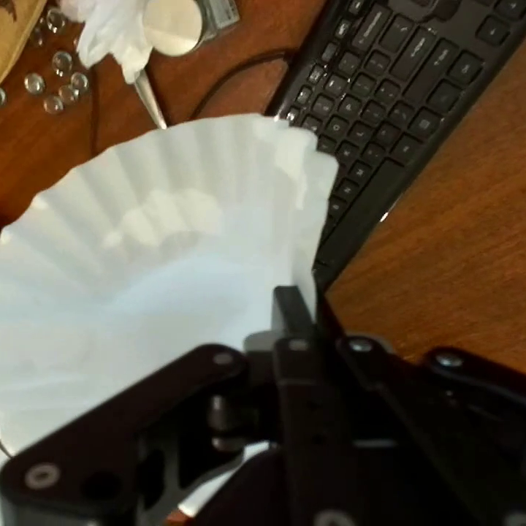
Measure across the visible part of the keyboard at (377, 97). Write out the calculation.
Physical size ~ 13.8 cm
Edges: (304, 41), (439, 146)
Apparent size = sqrt((439 - 304)**2 + (146 - 41)**2) = 171 px
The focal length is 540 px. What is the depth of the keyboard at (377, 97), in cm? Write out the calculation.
Distance from the camera = focal length * physical size / apparent size = 540 * 13.8 / 171 = 43.6 cm
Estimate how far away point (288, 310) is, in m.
0.15
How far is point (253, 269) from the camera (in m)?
0.19
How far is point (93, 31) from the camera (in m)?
0.45
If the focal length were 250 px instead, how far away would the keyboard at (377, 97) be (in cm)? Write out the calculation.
Distance from the camera = focal length * physical size / apparent size = 250 * 13.8 / 171 = 20.2 cm
